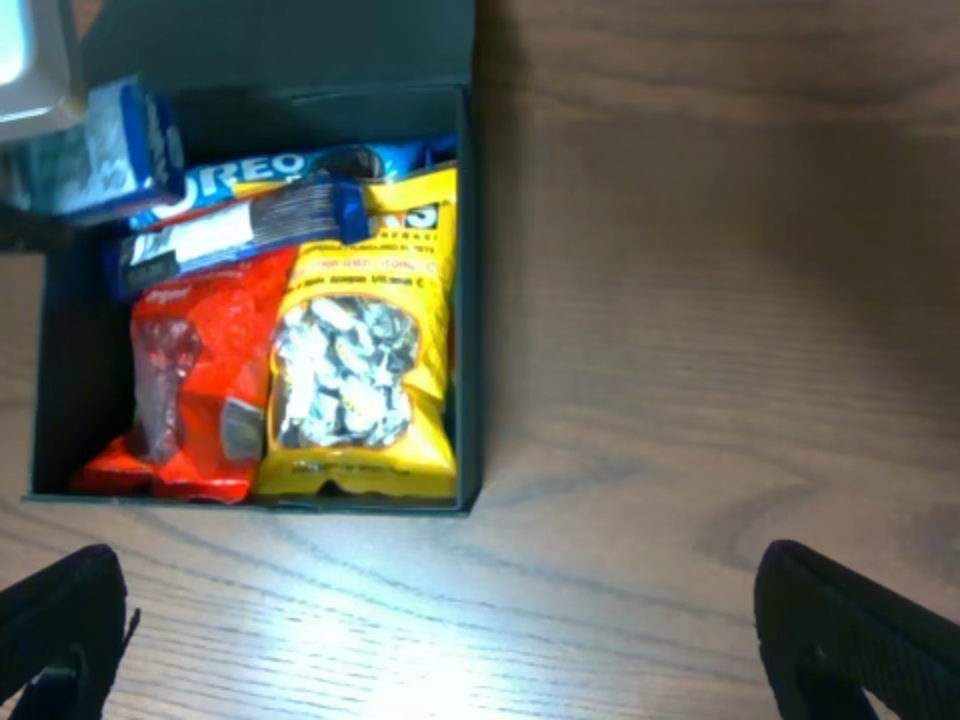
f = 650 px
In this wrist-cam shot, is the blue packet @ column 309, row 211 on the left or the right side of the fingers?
left
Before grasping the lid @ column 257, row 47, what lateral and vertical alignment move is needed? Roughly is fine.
left by 81 millimeters; up by 78 millimeters
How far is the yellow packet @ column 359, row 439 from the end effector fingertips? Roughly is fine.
208 millimeters
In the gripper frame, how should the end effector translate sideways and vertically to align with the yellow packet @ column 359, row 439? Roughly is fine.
left by 34 millimeters; down by 88 millimeters
